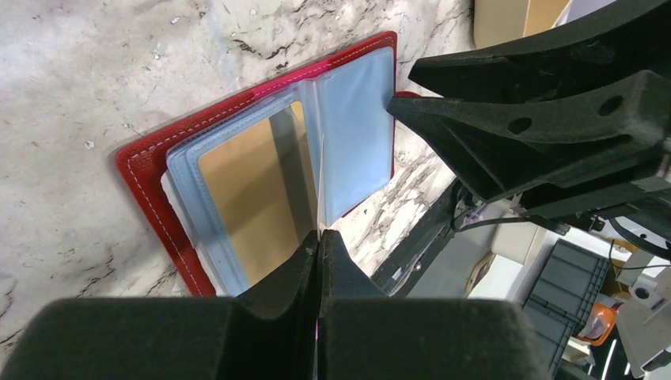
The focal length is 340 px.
Query: Judge whether the spot at pixel column 520, row 113 lies more than 290 millimeters away from the camera. Return a boolean.
Result: false
Query: distance from camera to the spot at pixel column 307, row 161, in millimeters? No need to be exact. Reply in plain English.
Result: Its depth is about 178 millimeters.
Query: Find the distance between the spot at pixel column 263, row 203 and the spot at pixel column 392, row 186. (in millimeters) No need to be exact. Reply in plain English.
Result: My estimate is 150 millimeters.
